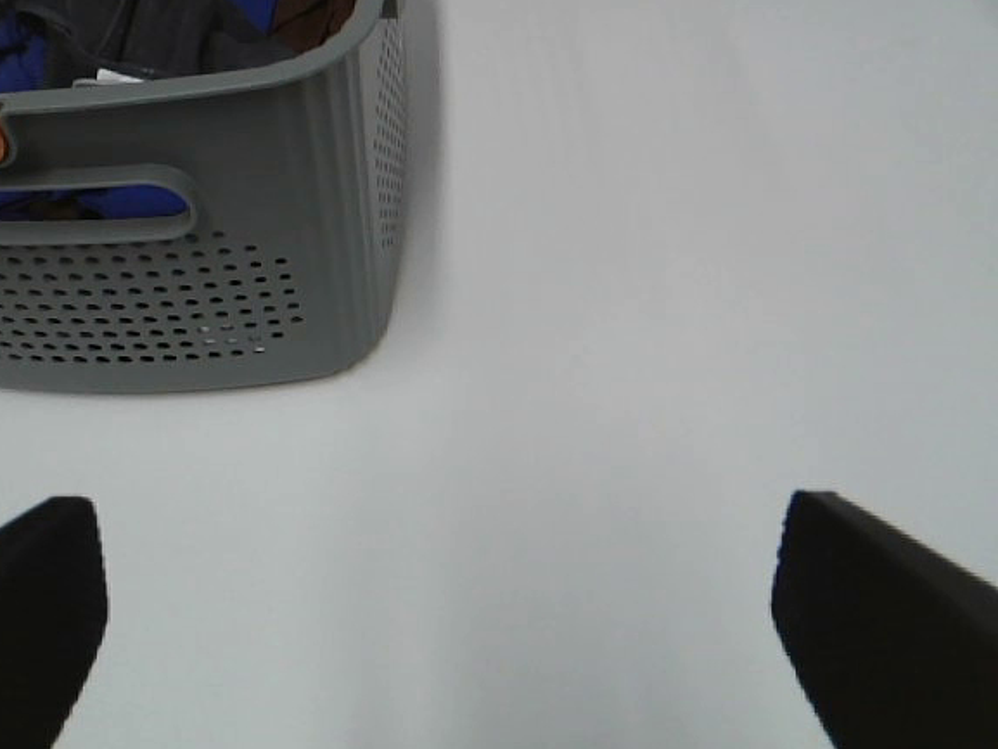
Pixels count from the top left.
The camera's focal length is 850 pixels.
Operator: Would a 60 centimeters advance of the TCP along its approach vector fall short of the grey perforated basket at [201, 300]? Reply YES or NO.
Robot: NO
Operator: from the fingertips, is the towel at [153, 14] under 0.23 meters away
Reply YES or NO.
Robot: NO
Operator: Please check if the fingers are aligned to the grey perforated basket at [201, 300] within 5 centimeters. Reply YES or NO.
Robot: NO
